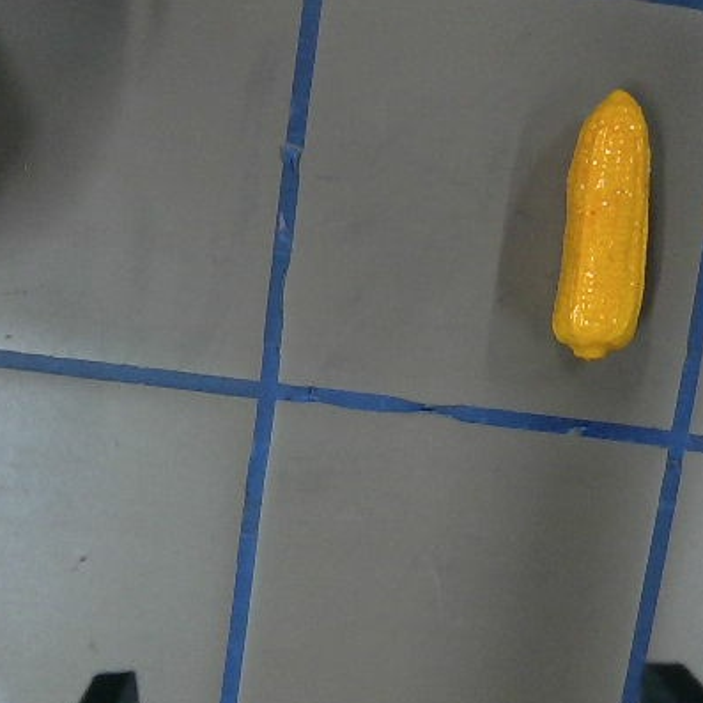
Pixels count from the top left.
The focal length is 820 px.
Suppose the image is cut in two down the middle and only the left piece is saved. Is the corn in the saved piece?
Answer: no
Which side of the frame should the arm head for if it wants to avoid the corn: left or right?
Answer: left
